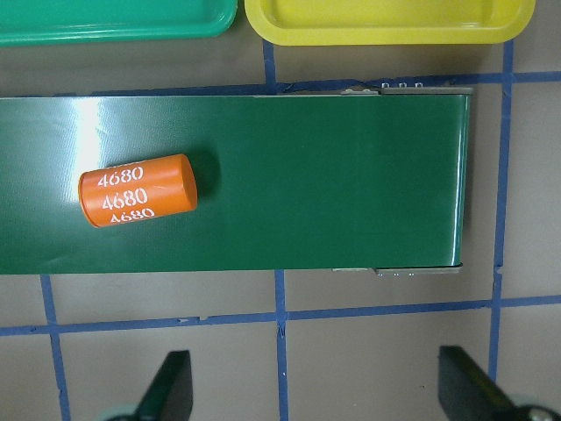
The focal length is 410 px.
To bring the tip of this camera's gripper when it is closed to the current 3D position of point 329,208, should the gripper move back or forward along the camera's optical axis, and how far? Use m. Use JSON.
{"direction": "forward", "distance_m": 0.193}

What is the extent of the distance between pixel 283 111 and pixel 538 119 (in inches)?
10.69

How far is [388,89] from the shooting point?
13.24 inches

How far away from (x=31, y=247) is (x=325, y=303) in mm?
288

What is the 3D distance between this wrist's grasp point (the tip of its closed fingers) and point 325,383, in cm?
33.4

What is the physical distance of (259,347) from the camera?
451 mm

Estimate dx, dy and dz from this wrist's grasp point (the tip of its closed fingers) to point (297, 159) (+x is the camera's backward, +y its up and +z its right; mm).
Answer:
(-186, 101, 1)

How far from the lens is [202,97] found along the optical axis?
1.100 ft

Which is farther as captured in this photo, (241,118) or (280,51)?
(280,51)

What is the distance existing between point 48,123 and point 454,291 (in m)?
0.429

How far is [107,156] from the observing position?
344 mm

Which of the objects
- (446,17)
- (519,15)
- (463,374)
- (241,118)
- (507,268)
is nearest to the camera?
(463,374)

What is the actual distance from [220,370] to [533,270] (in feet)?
1.187

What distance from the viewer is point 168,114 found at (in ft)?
1.110

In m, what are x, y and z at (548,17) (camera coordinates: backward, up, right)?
(-0.396, 0.190, 0.261)

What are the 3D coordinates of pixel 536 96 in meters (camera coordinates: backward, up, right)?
(-0.410, 0.116, 0.256)

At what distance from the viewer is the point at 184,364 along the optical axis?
0.136 meters

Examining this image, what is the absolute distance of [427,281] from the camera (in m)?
0.443

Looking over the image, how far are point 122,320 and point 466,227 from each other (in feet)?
1.255

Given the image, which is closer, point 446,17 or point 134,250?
point 134,250

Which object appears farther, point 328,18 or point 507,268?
point 507,268

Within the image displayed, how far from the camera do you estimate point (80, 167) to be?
34.5cm

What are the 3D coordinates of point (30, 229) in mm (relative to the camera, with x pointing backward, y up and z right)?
(-350, -16, -217)

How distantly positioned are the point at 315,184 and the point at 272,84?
119mm

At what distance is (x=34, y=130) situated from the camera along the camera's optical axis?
1.107 ft

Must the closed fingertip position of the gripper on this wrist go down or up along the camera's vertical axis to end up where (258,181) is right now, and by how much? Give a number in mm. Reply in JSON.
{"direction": "up", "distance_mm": 83}

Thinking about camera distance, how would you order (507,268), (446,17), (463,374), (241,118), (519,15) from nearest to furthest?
(463,374) < (241,118) < (519,15) < (446,17) < (507,268)
